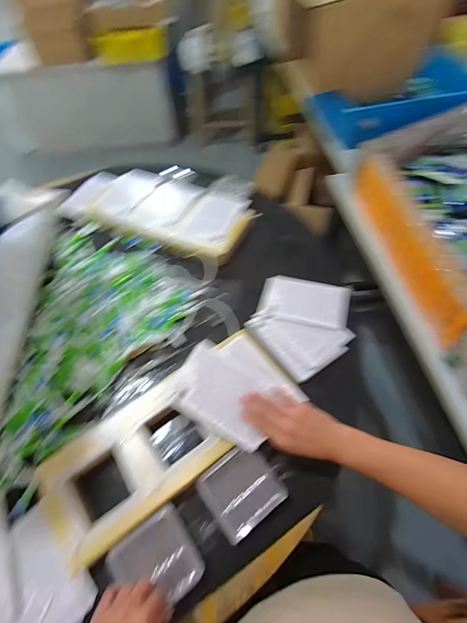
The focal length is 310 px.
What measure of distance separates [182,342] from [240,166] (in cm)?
212.2

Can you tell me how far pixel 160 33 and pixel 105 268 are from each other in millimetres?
2000

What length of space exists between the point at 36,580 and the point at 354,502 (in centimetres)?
105.6

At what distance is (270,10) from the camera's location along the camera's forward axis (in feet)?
5.709

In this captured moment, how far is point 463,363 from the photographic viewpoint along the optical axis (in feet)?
1.888

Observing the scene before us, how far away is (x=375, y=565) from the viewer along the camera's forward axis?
1056 mm

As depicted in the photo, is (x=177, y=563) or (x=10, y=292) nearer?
(x=177, y=563)

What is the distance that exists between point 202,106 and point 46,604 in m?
2.671

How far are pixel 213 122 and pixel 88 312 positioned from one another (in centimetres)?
218.6

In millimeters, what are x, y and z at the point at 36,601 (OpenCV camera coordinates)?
(-280, 412, 444)

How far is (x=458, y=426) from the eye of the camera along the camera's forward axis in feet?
1.881

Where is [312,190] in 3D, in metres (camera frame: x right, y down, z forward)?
(0.380, -0.582, 1.505)

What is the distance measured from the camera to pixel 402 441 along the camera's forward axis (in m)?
1.308

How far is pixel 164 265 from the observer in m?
0.765

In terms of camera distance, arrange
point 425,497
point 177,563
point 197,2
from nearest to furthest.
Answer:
point 425,497, point 177,563, point 197,2

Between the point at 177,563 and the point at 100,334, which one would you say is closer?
the point at 177,563

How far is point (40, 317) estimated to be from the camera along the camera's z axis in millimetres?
671

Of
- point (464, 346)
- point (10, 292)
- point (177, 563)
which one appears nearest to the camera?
point (177, 563)

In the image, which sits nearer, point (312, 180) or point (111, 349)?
point (111, 349)

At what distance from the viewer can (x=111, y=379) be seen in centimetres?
61.4

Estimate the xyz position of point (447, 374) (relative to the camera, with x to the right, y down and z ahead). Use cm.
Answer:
(40.9, 12.1, 59.8)

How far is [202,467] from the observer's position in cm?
50.1

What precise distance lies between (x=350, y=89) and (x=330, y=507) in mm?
1473
